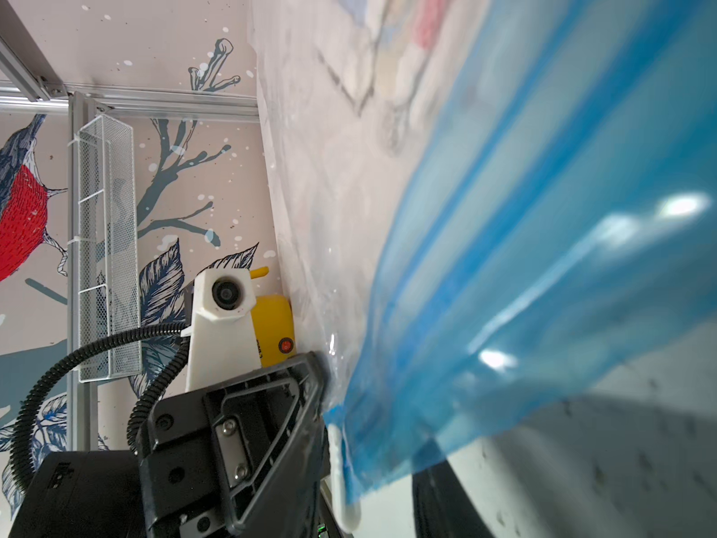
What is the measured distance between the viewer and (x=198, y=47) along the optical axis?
1.986 ft

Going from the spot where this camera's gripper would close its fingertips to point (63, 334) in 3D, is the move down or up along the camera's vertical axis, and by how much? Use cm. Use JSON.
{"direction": "down", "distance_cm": 6.4}

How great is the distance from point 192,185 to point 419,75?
0.735m

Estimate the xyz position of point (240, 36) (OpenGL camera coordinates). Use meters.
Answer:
(-0.232, 0.428, -0.596)

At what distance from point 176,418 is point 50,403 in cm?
62.1

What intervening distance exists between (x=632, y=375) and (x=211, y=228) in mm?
750

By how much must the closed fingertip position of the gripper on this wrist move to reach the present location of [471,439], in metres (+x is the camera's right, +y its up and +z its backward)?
(0.036, -0.004, -0.006)

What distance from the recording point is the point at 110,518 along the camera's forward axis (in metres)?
0.172

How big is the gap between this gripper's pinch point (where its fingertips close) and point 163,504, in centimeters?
11.8

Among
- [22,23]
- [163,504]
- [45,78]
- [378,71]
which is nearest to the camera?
[378,71]

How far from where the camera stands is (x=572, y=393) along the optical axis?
2.61 inches

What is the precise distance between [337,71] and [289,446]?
0.161 m

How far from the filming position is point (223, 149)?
732mm

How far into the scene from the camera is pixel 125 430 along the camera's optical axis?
1.877 feet

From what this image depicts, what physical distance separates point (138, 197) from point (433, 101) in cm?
76.6

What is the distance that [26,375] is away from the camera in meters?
0.550

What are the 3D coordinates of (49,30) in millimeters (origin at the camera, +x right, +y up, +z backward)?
(-540, 389, -533)

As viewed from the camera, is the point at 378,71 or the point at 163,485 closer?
the point at 378,71

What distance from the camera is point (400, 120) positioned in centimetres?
10.3

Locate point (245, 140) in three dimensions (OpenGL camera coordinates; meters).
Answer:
(-0.281, 0.300, -0.753)

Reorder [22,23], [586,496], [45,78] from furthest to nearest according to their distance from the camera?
[45,78], [22,23], [586,496]

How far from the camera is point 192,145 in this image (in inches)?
28.02

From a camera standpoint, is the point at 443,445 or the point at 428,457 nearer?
the point at 428,457

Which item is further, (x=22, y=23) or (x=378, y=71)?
(x=22, y=23)

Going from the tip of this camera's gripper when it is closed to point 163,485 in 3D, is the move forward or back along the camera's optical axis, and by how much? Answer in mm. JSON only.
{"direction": "forward", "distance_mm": 51}

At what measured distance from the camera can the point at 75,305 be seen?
1.772 ft

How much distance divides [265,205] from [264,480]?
66.8 centimetres
